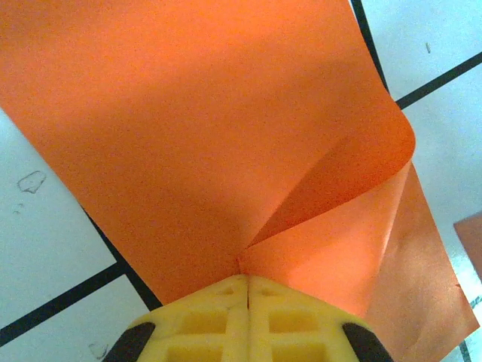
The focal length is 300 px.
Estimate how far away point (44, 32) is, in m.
0.068
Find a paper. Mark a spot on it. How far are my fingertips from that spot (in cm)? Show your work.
Where the fingertips would meet: pixel (244, 291), depth ≈ 9.4 cm
Paper: pixel (231, 139), depth ≈ 8.7 cm
Forward = object depth − fingertip depth = 8.7 − 9.4 = -0.7 cm
Right of the fingertips ≈ -0.4 cm
Down from the fingertips ≈ -4.7 cm
Straight-line distance = √(forward² + right² + down²) = √((-0.7)² + (-0.4)² + (-4.7)²) = 4.8 cm
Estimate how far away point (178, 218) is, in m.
0.085
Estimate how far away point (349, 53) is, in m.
0.097
